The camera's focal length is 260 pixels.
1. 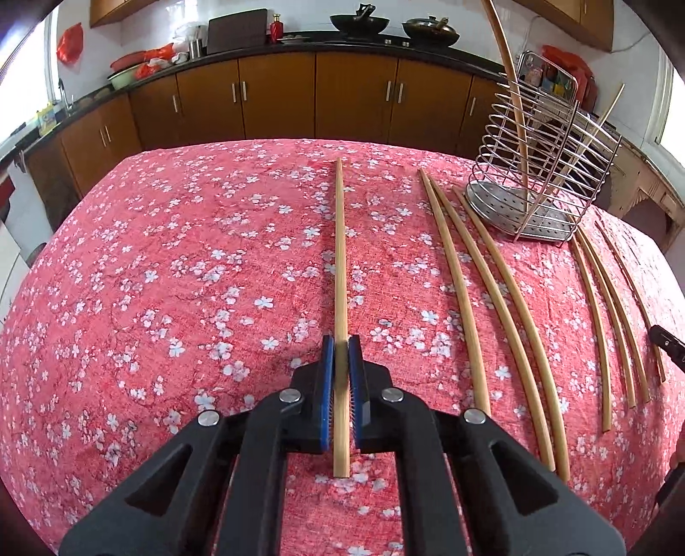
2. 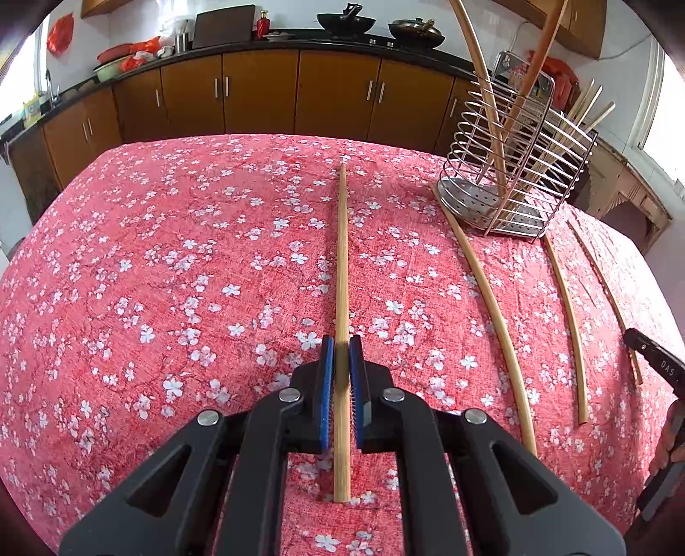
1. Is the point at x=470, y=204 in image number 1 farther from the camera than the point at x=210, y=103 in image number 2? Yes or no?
No.
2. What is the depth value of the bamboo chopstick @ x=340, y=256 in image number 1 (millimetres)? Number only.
166
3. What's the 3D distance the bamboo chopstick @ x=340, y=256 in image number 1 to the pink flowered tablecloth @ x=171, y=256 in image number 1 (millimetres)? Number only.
124
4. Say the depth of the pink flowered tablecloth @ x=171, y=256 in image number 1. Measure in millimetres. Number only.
164
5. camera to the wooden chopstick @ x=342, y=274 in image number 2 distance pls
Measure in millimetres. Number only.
157
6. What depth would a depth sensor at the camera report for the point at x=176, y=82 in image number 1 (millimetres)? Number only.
895
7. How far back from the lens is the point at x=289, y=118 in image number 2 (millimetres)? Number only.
1134
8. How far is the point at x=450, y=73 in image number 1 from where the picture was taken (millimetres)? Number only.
890
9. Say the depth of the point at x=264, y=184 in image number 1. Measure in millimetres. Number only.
225
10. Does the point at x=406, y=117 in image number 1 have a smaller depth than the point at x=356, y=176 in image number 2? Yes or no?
No.
